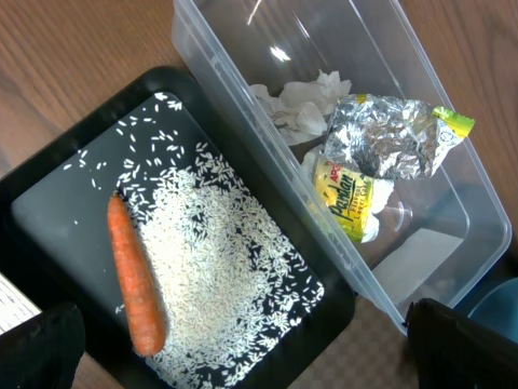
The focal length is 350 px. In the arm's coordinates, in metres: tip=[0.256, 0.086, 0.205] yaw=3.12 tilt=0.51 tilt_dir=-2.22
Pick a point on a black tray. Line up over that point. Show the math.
Black tray: at (1, 220)
Where the gripper would land: (162, 222)
Gap right in the picture ≈ -0.119 m
Gap up in the picture ≈ 0.004 m
Picture right, in the arm's axes = (cos(yaw), sin(yaw)) = (cos(3.12), sin(3.12)) = (-1.000, 0.022)
Picture up, in the arm's axes = (-sin(yaw), cos(yaw)) = (-0.022, -1.000)
Move = gap right · picture right + gap up · picture up = -0.119 · (-1.000, 0.022) + 0.004 · (-0.022, -1.000) = (0.119, -0.007) m
Goal = tip + move = (0.256, 0.086) + (0.119, -0.007) = (0.375, 0.079) m
Length of the move = √(0.119² + (-0.007)²) = 0.119 m
Already lined up (within 0.02 m)? 0.119 ≥ 0.02, so no
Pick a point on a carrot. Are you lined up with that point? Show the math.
Carrot: at (138, 290)
Where the gripper would land: (162, 222)
Gap right in the picture ≈ -0.020 m
Gap up in the picture ≈ -0.049 m
Picture right, in the arm's axes = (cos(yaw), sin(yaw)) = (cos(3.12), sin(3.12)) = (-1.000, 0.022)
Picture up, in the arm's axes = (-sin(yaw), cos(yaw)) = (-0.022, -1.000)
Move = gap right · picture right + gap up · picture up = -0.020 · (-1.000, 0.022) + (-0.049) · (-0.022, -1.000) = (0.021, 0.049) m
Goal = tip + move = (0.256, 0.086) + (0.021, 0.049) = (0.277, 0.135) m
Length of the move = √(0.021² + 0.049²) = 0.053 m
Lined up (within 0.02 m)? 0.053 ≥ 0.02, so no
